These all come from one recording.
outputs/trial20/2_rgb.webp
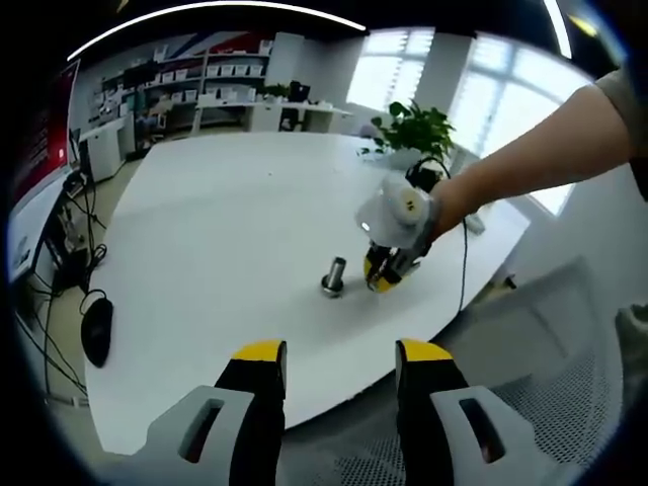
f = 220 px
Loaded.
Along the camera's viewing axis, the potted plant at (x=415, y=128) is 32 in out.
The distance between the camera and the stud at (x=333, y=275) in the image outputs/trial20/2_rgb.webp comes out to 12 in.
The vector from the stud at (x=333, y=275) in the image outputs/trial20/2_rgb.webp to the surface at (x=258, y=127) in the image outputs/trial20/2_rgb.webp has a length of 120 in.
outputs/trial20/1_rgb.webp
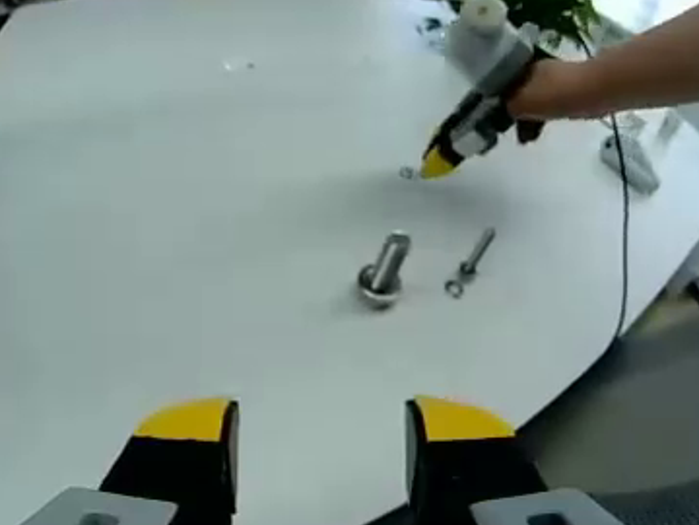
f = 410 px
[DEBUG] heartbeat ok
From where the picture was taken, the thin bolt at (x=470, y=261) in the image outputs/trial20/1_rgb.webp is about 15 in away.
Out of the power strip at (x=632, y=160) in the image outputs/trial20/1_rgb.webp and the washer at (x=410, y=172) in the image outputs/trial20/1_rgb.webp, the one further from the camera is the power strip.
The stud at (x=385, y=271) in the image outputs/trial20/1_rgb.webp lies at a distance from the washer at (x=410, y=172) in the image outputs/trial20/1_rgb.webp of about 8 in.
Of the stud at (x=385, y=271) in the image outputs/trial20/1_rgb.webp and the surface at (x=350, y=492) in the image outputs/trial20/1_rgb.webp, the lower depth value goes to the surface at (x=350, y=492) in the image outputs/trial20/1_rgb.webp.
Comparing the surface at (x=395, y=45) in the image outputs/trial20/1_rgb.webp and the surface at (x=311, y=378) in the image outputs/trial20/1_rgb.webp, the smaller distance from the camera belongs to the surface at (x=311, y=378) in the image outputs/trial20/1_rgb.webp.
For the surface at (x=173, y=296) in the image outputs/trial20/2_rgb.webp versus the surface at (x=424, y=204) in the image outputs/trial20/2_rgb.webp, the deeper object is the surface at (x=173, y=296) in the image outputs/trial20/2_rgb.webp.
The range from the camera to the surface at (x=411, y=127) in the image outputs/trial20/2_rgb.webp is 33 in.
